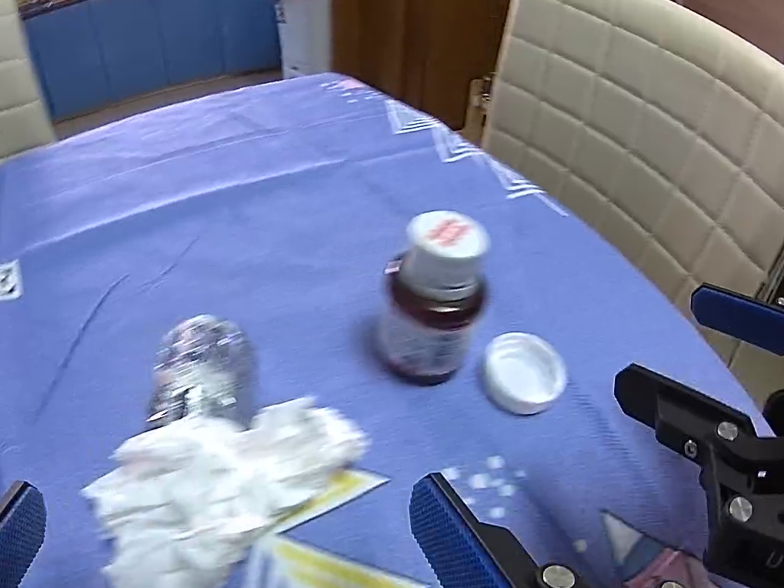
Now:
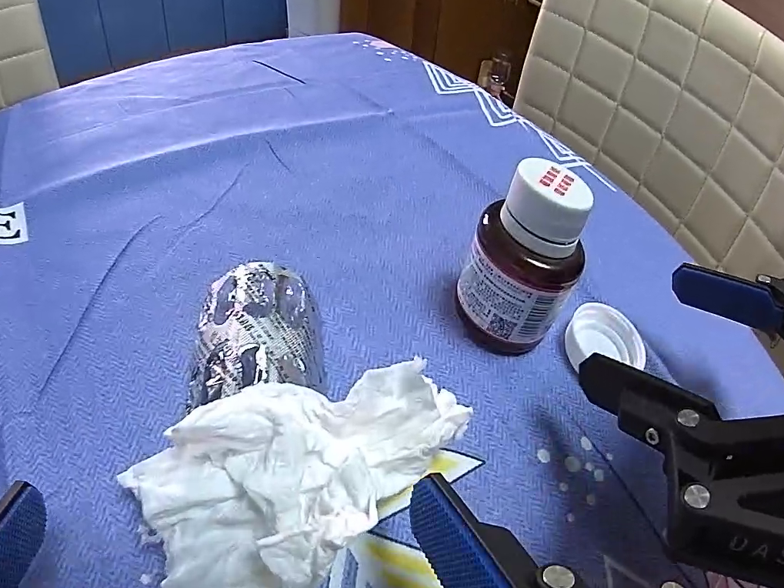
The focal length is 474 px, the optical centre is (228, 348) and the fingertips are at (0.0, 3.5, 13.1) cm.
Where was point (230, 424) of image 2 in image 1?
[157, 449]
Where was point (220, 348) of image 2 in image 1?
[164, 389]
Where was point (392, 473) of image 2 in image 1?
[291, 487]
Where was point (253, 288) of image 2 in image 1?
[192, 340]
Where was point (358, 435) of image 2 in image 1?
[262, 458]
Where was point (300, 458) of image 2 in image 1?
[208, 476]
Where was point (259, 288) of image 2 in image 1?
[197, 339]
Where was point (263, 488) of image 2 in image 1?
[181, 497]
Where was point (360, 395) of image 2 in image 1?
[262, 425]
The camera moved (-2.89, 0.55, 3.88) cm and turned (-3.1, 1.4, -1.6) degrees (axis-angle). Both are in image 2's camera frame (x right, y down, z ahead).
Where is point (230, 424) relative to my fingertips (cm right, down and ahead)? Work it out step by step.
In image 1: (157, 449)
Lens distortion: small
With the camera's turn undone = (157, 449) rotated by (3.1, -1.4, 1.6) degrees = (143, 421)
Disparity in x = 143 − 230 = -87 px
Pixels from centre = 143 − 228 = -85 px
Depth = (focal length × move right − pixels from centre × move ahead) ÷ disparity = (474 × (-2.89) − (-85) × 3.88) ÷ (-87) = (-1369.86 − (-329.8)) ÷ (-87) = -1040.06 ÷ (-87) = 12.0 cm
Right of the camera = (x − centre x) × depth ÷ focal length = (230 − 228) × 12.0 ÷ 474 = 0.1 cm
Down from the camera = (y − centre y) × depth ÷ focal length = (424 − 348) × 12.0 ÷ 474 = 1.9 cm
Offset = (right, down, depth) − fingertips = (0.1, 1.9, 12.0) − (0.0, 3.5, 13.1) = (0.1, -1.6, -1.1) cm
Is that point where the fingertips would close? maybe
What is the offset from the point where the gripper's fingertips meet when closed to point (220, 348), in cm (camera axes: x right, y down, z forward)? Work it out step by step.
In image 1: (164, 389)
Lens distortion: small
With the camera's turn undone = (164, 389) rotated by (3.1, -1.4, 1.6) degrees = (152, 361)
Disparity in x = 152 − 220 = -68 px
Pixels from centre = 152 − 228 = -76 px
Depth = (focal length × move right − pixels from centre × move ahead) ÷ disparity = (474 × (-2.89) − (-76) × 3.88) ÷ (-68) = (-1369.86 − (-294.88)) ÷ (-68) = -1074.98 ÷ (-68) = 15.8 cm
Right of the camera = (x − centre x) × depth ÷ focal length = (220 − 228) × 15.8 ÷ 474 = -0.3 cm
Down from the camera = (y − centre y) × depth ÷ focal length = (348 − 348) × 15.8 ÷ 474 = 0.0 cm
Offset = (right, down, depth) − fingertips = (-0.3, 0.0, 15.8) − (0.0, 3.5, 13.1) = (-0.3, -3.5, 2.7) cm
Is that point where the fingertips would close? no
